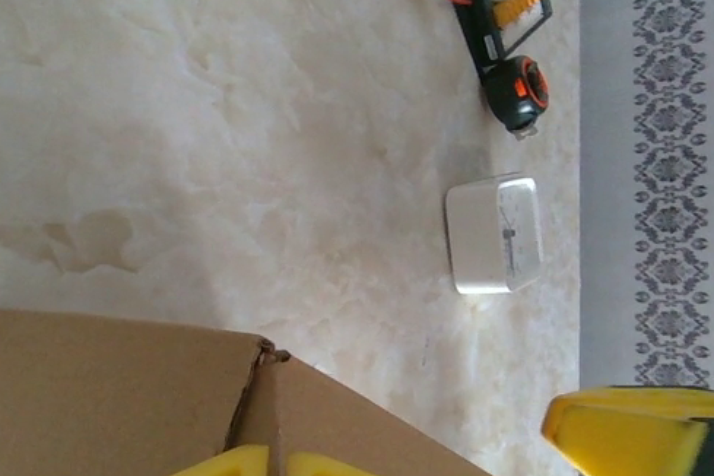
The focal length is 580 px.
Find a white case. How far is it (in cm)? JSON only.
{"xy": [494, 232], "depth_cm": 42.4}
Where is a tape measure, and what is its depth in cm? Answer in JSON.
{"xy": [513, 88], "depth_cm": 46.7}
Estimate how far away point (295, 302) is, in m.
0.331
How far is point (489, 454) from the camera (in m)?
0.490
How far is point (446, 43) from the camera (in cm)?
45.4
